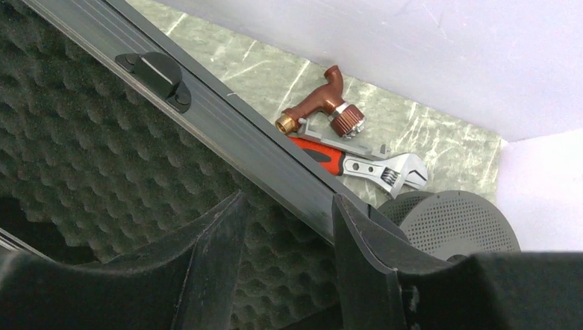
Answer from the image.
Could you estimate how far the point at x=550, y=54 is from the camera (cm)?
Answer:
29.0
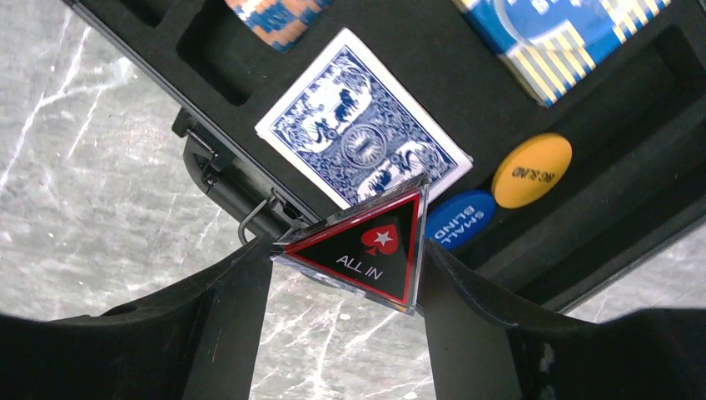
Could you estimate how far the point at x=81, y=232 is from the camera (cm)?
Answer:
27.1
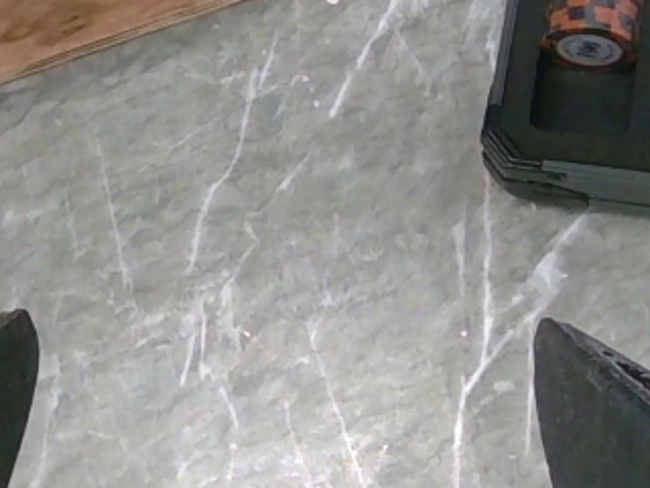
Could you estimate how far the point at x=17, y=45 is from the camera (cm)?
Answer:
47.4
